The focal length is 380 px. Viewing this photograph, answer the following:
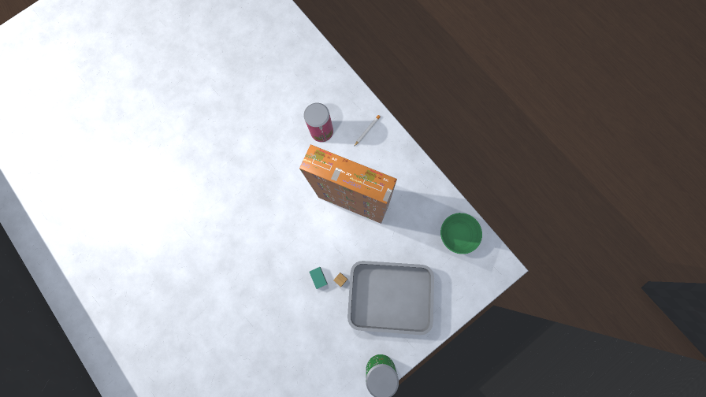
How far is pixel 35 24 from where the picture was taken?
3.869ft

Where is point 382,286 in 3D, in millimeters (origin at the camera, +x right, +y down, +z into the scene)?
(77, 230, 984)

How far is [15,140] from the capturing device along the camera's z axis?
3.630ft

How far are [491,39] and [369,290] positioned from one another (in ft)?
4.963

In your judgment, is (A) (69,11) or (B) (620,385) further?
(A) (69,11)

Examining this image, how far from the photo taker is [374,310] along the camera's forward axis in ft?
3.192

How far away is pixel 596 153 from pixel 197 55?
1.728 meters

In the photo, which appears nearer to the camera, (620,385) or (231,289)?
(620,385)

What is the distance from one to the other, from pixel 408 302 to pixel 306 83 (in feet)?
2.231

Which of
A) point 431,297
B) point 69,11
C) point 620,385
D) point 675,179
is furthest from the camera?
point 675,179

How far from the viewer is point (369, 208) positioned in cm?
85.0

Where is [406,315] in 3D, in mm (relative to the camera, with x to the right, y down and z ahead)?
(137, 301, 968)

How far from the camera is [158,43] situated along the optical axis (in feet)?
3.773

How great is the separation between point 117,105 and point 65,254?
17.62 inches

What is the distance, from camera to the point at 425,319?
3.163 feet

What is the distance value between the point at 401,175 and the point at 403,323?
39.3 centimetres

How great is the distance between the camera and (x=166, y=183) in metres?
1.064

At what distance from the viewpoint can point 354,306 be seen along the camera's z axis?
97.7 centimetres

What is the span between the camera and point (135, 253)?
1029mm

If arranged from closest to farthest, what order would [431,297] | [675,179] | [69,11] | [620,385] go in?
[620,385] → [431,297] → [69,11] → [675,179]

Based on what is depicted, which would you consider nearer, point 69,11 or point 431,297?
point 431,297

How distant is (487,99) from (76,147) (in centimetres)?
166.0

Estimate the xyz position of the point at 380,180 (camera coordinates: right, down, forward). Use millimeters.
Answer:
(54, -34, 730)
